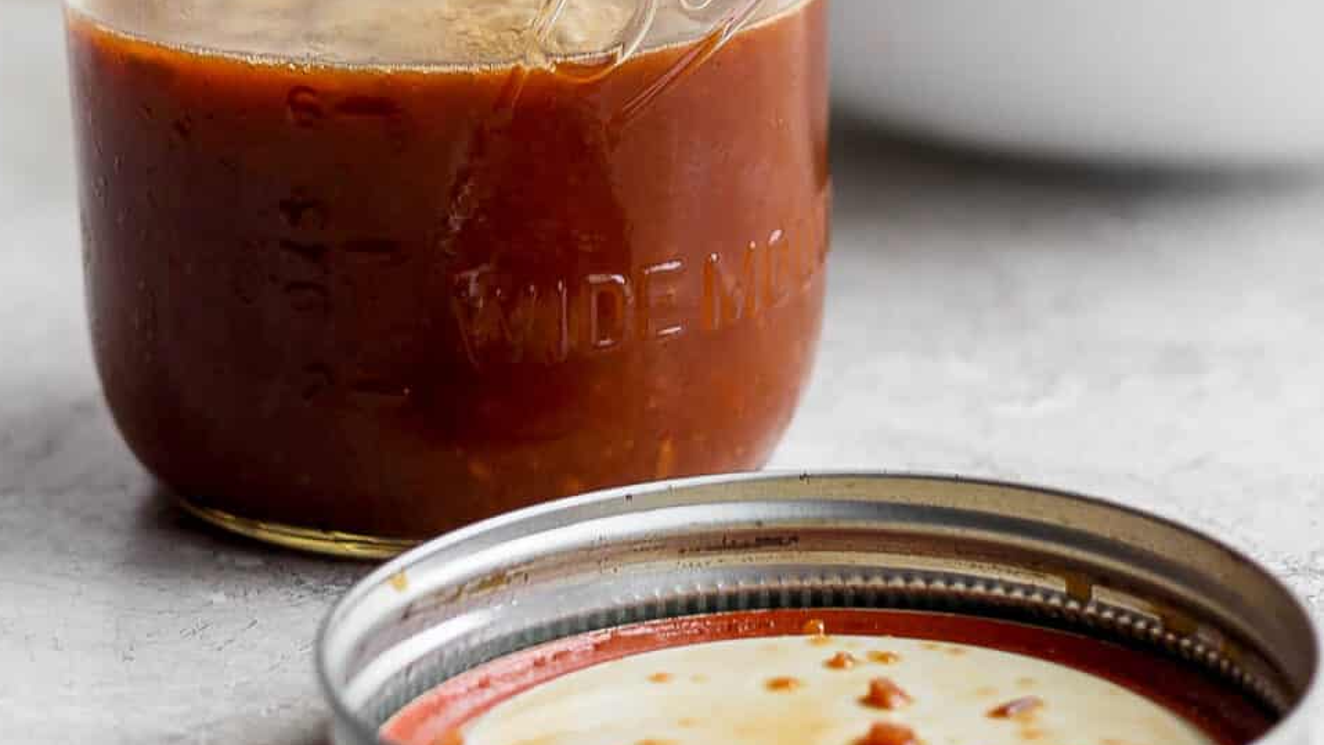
the sauce in jar @ (448, 266) z distance from camera	18 in
physical length of the sauce in jar @ (448, 266)	3 in
